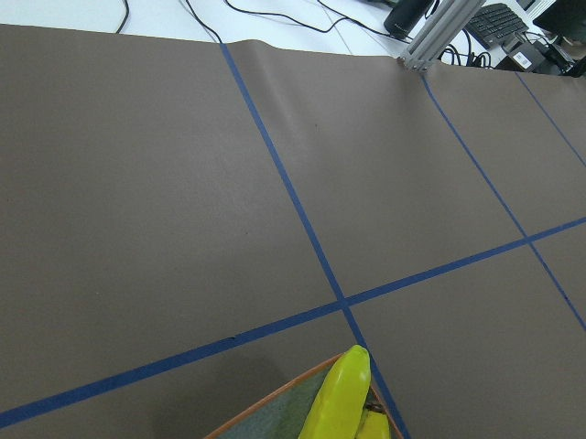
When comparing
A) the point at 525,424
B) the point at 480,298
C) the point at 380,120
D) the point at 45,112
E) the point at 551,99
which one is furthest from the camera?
the point at 551,99

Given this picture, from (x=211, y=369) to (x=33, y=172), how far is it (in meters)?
0.241

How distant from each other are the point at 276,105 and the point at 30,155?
12.10 inches

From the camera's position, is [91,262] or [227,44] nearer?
[91,262]

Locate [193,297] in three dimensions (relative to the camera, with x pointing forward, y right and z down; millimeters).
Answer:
(395, -92, 71)

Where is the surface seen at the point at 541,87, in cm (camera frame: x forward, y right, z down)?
(107.2, 62.9, -33.9)

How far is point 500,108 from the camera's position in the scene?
2.947 ft

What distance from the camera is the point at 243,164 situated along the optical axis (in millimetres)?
504

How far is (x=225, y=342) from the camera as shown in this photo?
38.7cm

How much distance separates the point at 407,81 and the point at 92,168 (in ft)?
1.911

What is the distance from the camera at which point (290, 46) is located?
870 mm

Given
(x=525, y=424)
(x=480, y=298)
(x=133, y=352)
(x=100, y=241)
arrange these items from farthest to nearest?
(x=480, y=298) > (x=525, y=424) > (x=100, y=241) > (x=133, y=352)

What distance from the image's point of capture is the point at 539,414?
512 millimetres

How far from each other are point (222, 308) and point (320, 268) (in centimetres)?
12.6

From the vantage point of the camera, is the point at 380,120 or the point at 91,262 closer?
the point at 91,262

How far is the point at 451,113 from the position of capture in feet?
2.595

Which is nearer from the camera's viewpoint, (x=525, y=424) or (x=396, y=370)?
(x=396, y=370)

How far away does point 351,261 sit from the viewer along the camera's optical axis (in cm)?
50.2

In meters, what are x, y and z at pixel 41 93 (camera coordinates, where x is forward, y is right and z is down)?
(0.432, -0.256, -0.130)

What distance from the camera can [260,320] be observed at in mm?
413

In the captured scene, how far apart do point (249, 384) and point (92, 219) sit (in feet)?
0.681

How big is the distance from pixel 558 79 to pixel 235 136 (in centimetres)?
106.2

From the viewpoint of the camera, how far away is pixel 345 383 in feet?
1.065
